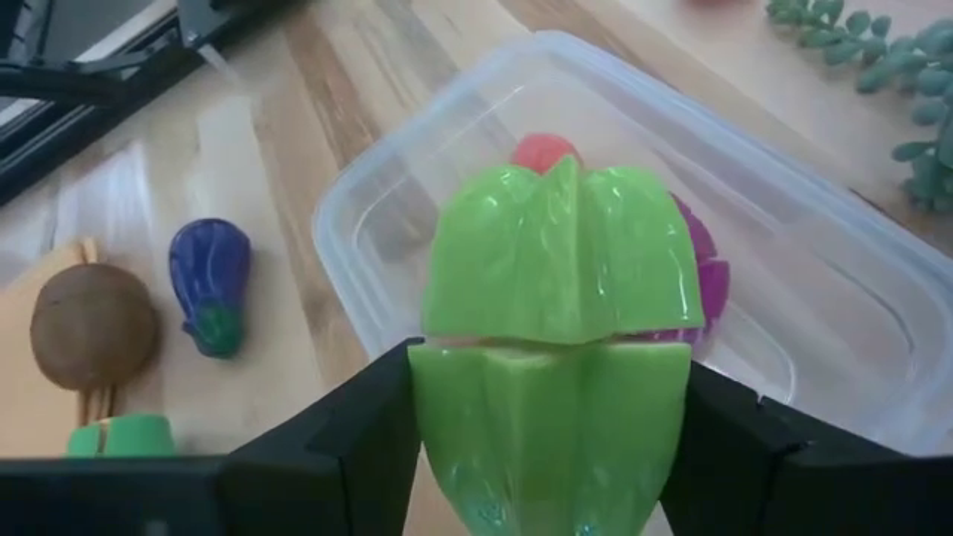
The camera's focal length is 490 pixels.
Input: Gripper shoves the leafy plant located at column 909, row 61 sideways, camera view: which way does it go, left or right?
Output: right
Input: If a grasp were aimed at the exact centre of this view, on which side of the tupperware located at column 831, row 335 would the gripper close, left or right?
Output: left
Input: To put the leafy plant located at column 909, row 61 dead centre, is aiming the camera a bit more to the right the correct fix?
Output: yes
